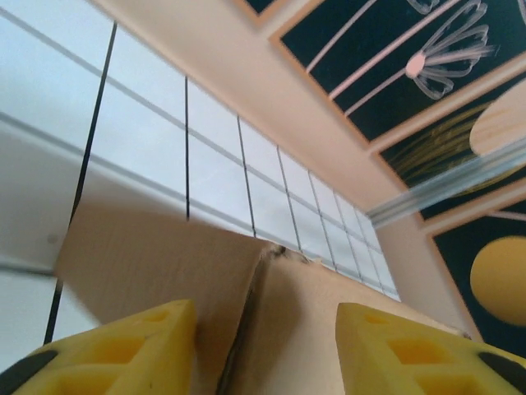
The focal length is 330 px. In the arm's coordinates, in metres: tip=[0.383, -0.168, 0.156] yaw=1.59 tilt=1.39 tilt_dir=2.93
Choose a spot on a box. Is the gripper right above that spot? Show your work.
Box: at (267, 300)
Going straight down, the gripper lands at: (266, 317)
Error right in the picture ≈ -0.003 m
Error up in the picture ≈ 0.003 m
Picture right, in the arm's axes = (cos(yaw), sin(yaw)) = (cos(1.59), sin(1.59)) = (-0.019, 1.000)
Picture up, in the arm's axes = (-sin(yaw), cos(yaw)) = (-1.000, -0.019)
Move = error right × picture right + error up × picture up = -0.003 × (-0.019, 1.000) + 0.003 × (-1.000, -0.019) = (-0.003, -0.003) m
Goal = tip + move = (0.383, -0.168) + (-0.003, -0.003) = (0.380, -0.171) m
Length of the move = √((-0.003)² + (-0.003)²) = 0.004 m
Lined up (within 0.02 m)? 0.004 < 0.02, so yes
